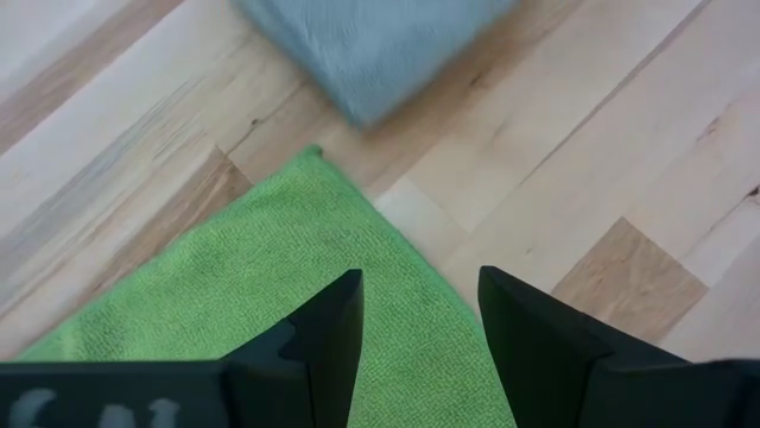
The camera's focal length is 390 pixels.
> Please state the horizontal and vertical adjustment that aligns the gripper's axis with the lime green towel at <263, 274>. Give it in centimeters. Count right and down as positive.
-6.9, 3.3
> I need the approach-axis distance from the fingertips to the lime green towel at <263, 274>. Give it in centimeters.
6.9
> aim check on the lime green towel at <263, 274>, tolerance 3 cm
no
